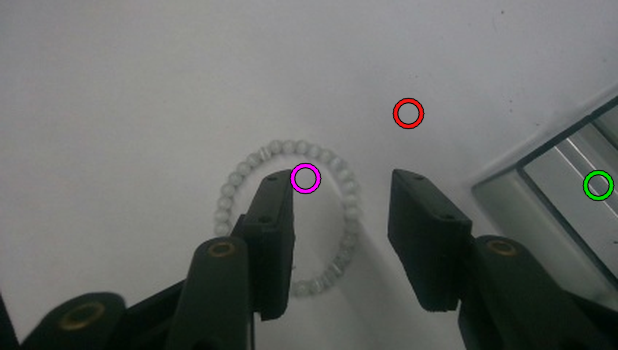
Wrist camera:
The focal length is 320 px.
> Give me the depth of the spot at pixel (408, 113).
Approx. 5.7 inches
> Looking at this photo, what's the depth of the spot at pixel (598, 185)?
Approx. 5.1 inches
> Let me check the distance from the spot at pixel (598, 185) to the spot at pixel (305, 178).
Approx. 4.7 inches
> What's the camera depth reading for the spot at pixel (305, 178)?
Approx. 5.4 inches
